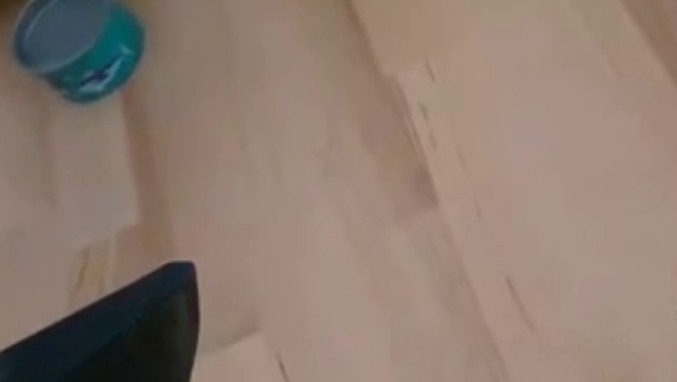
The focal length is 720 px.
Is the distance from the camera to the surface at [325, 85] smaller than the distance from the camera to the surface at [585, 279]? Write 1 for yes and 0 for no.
0
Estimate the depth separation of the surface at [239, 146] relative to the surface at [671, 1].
2.1 inches.
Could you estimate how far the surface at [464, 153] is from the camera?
12.3 inches.
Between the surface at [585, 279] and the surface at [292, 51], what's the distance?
7.3 inches.
